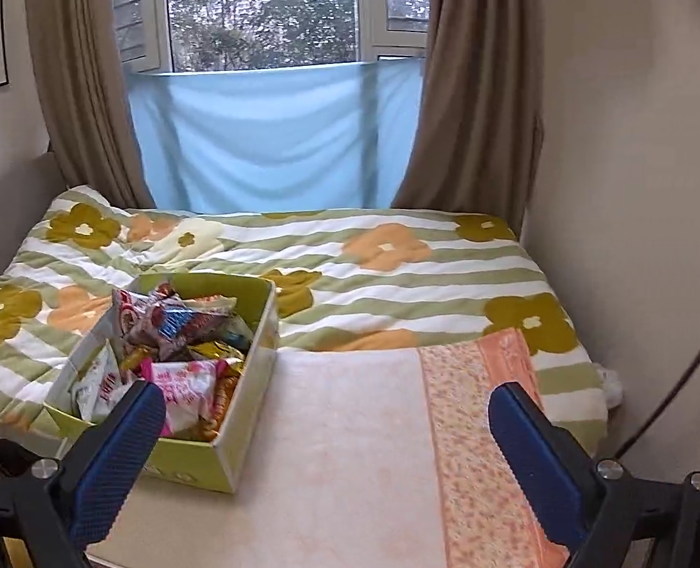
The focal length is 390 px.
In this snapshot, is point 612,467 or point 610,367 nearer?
point 612,467

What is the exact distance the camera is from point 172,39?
1205 millimetres

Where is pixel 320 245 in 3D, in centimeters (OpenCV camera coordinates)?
(-8.8, -11.8, 116.5)

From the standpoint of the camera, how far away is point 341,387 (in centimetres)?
51.2

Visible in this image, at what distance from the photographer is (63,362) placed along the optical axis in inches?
27.69

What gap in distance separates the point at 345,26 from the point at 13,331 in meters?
1.488

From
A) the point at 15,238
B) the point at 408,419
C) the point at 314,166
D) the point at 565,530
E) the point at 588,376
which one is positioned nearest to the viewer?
the point at 565,530

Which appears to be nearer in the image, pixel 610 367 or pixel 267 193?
pixel 610 367

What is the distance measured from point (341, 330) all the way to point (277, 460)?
0.438 meters

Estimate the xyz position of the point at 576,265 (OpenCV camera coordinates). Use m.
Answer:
(0.717, -0.054, 1.068)

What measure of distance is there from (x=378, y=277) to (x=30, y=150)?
142.5 cm

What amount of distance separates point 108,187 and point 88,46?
23.97 inches

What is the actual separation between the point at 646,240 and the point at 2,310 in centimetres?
164.9

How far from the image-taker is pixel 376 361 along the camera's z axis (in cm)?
55.3

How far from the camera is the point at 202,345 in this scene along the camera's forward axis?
442 millimetres

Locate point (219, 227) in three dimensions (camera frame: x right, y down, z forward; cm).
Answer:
(-43.2, -18.8, 122.4)

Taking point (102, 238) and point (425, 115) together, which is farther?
point (425, 115)

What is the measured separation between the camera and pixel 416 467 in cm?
40.9

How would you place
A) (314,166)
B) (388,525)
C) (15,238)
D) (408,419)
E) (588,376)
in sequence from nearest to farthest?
(388,525) → (408,419) → (588,376) → (15,238) → (314,166)

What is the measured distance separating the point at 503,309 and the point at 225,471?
2.443ft

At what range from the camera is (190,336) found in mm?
450

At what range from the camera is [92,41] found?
3.278 ft

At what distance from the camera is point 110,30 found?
40.05 inches
